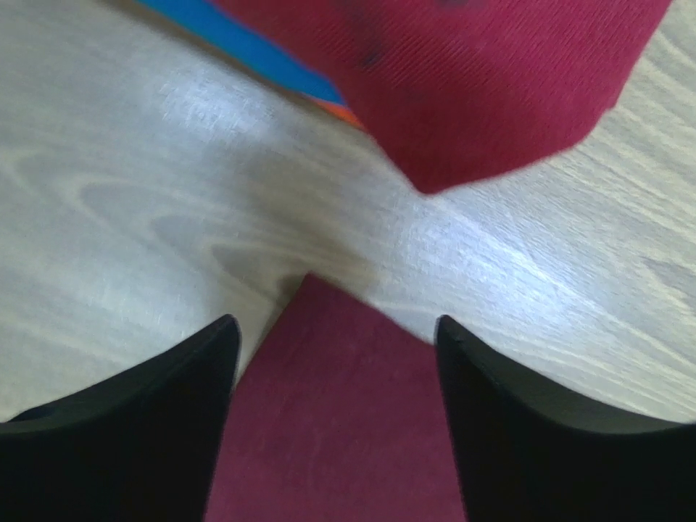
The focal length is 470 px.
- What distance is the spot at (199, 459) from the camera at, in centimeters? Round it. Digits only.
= 11
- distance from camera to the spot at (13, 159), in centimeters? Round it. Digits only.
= 16
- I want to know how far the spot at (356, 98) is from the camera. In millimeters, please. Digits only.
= 86
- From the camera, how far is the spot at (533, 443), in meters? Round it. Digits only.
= 0.07
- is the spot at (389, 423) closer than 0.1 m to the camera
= no
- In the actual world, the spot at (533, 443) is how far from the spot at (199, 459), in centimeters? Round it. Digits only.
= 8
